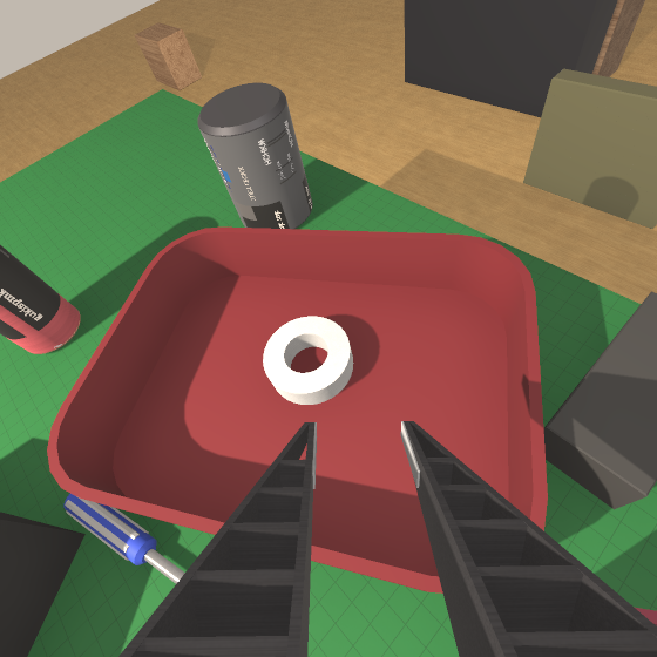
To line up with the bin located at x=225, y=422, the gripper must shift left.
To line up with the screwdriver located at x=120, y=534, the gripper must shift left.
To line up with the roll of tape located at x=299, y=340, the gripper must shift left.
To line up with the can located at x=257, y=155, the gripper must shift left.
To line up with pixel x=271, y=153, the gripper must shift left.
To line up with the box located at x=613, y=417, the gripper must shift right.
